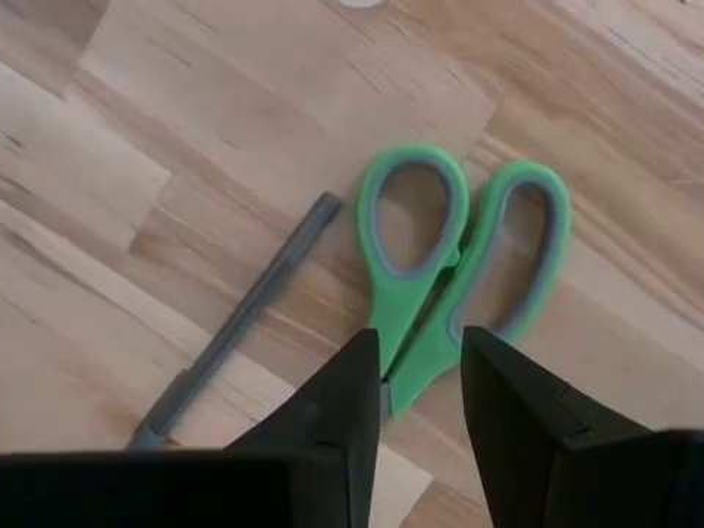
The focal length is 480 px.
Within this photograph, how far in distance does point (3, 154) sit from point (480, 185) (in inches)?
7.00

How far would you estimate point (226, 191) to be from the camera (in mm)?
176

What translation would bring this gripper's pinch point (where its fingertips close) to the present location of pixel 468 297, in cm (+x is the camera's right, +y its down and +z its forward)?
(2.7, -0.7, 5.9)

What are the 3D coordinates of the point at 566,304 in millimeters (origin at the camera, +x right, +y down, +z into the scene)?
(78, 15, 169)

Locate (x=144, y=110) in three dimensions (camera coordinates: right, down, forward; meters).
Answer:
(-0.076, -0.056, 0.176)

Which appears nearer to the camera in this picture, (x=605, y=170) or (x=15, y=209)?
(x=605, y=170)

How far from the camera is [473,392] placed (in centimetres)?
8.9

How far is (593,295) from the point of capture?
0.550ft

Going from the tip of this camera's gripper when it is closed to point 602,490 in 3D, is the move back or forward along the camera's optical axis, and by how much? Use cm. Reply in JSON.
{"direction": "back", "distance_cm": 6.0}

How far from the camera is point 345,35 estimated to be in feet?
0.549

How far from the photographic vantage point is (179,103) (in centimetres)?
17.5

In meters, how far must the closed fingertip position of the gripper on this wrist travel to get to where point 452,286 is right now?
0.062

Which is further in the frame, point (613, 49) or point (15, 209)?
point (15, 209)

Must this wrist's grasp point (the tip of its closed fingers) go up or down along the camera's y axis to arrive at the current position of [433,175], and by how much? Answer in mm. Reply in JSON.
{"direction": "up", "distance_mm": 51}

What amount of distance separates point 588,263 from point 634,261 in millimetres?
16

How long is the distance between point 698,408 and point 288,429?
0.175m

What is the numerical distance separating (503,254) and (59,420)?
0.600 ft

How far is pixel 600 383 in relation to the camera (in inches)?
6.69

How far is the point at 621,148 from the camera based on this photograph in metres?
0.162

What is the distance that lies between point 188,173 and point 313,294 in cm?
6.4

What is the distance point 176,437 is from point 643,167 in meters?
0.200

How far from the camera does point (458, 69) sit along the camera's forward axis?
0.165 meters

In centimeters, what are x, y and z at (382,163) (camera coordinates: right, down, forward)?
(1.1, -3.5, 16.5)

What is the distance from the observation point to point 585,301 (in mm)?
168
